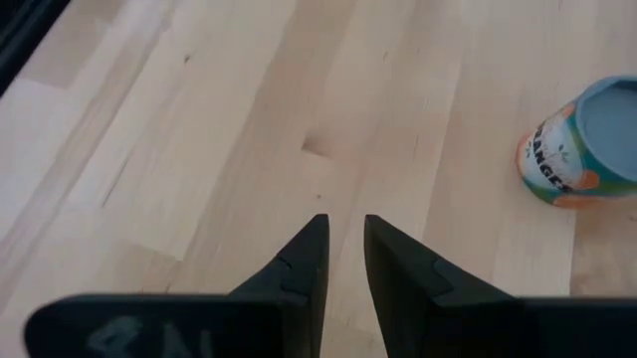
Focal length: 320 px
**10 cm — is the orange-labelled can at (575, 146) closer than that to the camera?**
nope

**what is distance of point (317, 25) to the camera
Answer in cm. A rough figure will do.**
26 cm

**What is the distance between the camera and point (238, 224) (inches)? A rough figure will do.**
8 in

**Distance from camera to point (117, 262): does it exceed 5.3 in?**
yep

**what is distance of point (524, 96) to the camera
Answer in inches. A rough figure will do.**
9 in

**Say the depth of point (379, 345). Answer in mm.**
190 mm

